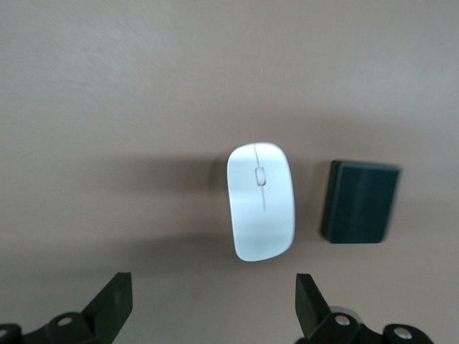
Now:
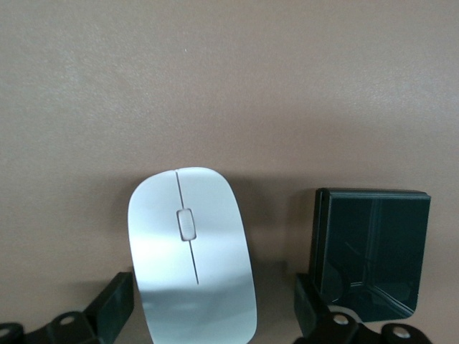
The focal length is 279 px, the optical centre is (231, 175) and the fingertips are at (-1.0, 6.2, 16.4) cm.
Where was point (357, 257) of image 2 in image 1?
[353, 205]
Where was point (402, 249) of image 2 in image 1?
[380, 201]
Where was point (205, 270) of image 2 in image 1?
[269, 202]
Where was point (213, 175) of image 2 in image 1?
[275, 148]
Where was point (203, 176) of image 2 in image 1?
[269, 148]
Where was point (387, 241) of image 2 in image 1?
[371, 196]
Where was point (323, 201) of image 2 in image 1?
[337, 168]
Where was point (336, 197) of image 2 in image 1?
[345, 166]
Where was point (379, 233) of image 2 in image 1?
[367, 190]
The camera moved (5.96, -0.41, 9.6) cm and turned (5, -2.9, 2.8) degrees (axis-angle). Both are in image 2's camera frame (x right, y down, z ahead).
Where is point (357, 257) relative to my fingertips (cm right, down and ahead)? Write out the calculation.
Match in image 1: (353, 205)
Lens distortion: small
Without the rotation = (353, 205) rotated by (-5, 2.9, -2.8) degrees = (374, 224)
Disparity in y = 224 - 257 = -33 px
Pixels from centre = 224 - 175 = 49 px
Depth = (focal length * move down - pixels from centre * move ahead) / disparity = (279 * (-0.41) - 49 * 9.6) / (-33) = (-114.39 - 470.4) / (-33) = -584.79 / (-33) = 17.7 cm
Right of the camera = (x - centre x) * depth / focal length = (357 - 231) * 17.7 / 279 = 8.0 cm
Down from the camera = (y - centre y) * depth / focal length = (257 - 175) * 17.7 / 279 = 5.2 cm
Offset = (right, down, depth) - fingertips = (8.0, 5.2, 17.7) - (-1.0, 6.2, 16.4) = (9.0, -1.0, 1.3) cm
Is that point where the fingertips would close? no
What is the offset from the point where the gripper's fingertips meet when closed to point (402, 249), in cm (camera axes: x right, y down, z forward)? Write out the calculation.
Match in image 1: (380, 201)
Lens distortion: small
Without the rotation = (380, 201) rotated by (-5, 2.9, -2.8) degrees = (402, 219)
Disparity in y = 219 - 249 = -30 px
Pixels from centre = 219 - 175 = 44 px
Depth = (focal length * move down - pixels from centre * move ahead) / disparity = (279 * (-0.41) - 44 * 9.6) / (-30) = (-114.39 - 422.4) / (-30) = -536.79 / (-30) = 17.9 cm
Right of the camera ~ 11.1 cm
Down from the camera ~ 4.9 cm
Offset = (right, down, depth) - fingertips = (11.1, 4.9, 17.9) - (-1.0, 6.2, 16.4) = (12.1, -1.3, 1.5) cm
Is that point where the fingertips would close? no
